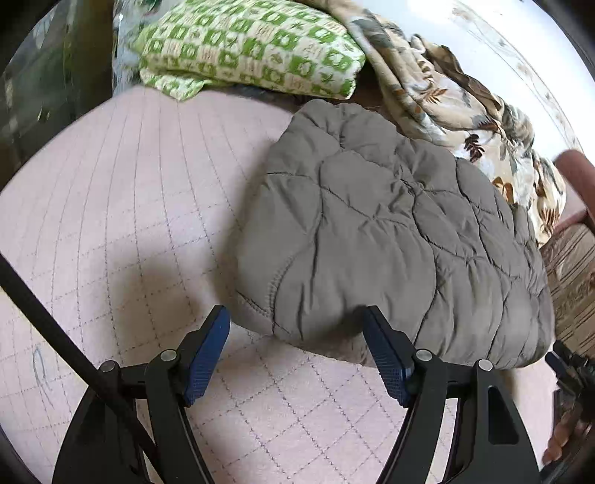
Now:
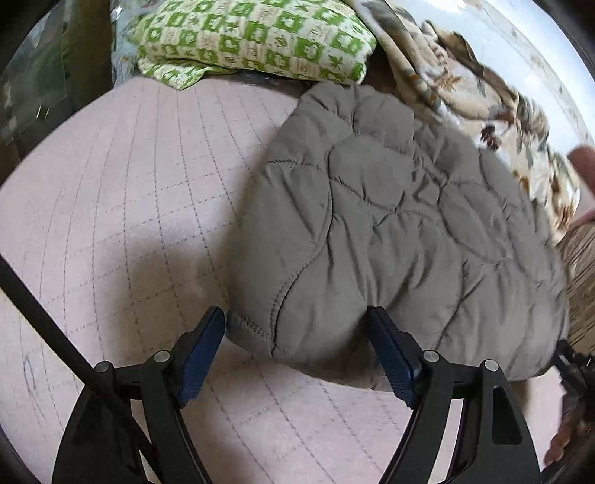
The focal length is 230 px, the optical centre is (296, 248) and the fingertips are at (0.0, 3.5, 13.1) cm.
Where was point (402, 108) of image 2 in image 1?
[386, 124]
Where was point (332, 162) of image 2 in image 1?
[322, 174]
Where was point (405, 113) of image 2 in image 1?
[388, 129]
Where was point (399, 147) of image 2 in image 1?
[380, 162]
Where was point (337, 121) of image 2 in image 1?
[327, 137]
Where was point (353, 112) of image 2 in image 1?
[341, 129]
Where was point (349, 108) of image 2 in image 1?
[337, 125]
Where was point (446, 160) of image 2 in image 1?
[424, 171]
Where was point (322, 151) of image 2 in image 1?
[314, 164]
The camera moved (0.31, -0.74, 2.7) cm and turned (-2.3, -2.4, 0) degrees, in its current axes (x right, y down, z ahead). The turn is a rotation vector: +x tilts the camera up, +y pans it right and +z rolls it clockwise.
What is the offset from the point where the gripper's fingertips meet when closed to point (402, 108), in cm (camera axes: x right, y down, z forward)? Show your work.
In image 1: (386, 124)
Lens distortion: too large to triangulate
Depth by eye: about 18.8 cm
Right of the camera: about 11.1 cm
Down from the camera: about -14.6 cm
From the fingertips = (right, down, depth) - fingertips = (11.1, -14.6, 18.8) - (0.0, 3.5, 13.1) = (11.1, -18.1, 5.7) cm
Between the fingers? no
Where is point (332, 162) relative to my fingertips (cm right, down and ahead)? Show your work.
In image 1: (322, 174)
Lens distortion: small
With the camera's turn undone = (322, 174) rotated by (2.3, 2.4, 0) degrees = (332, 163)
Disparity in y = 163 - 162 = 1 px, too small to triangulate
Depth by eye: about 13.8 cm
Right of the camera: about 2.3 cm
Down from the camera: about -5.5 cm
From the fingertips = (right, down, depth) - fingertips = (2.3, -5.5, 13.8) - (0.0, 3.5, 13.1) = (2.3, -9.0, 0.7) cm
Between the fingers? no
